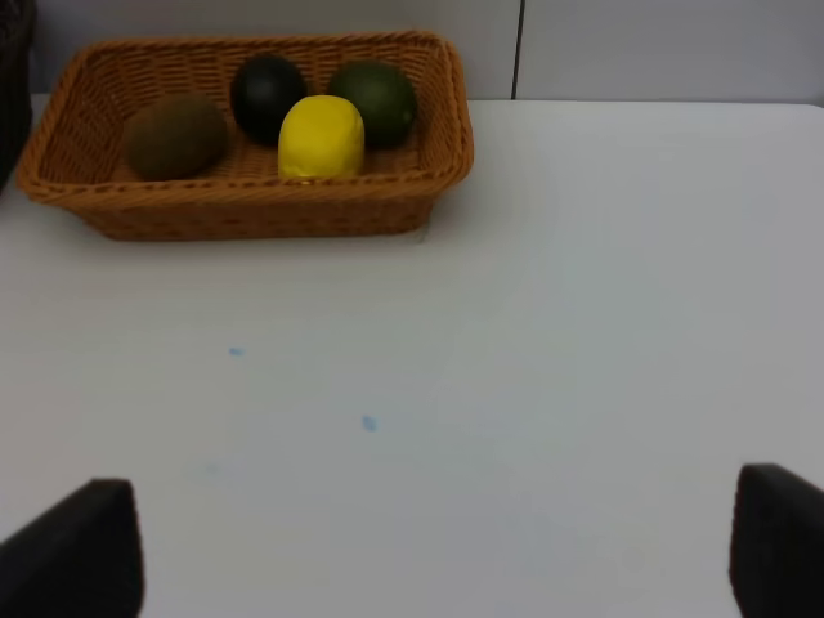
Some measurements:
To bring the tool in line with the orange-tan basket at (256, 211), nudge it left.
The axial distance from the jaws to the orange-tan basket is 39.4 cm.
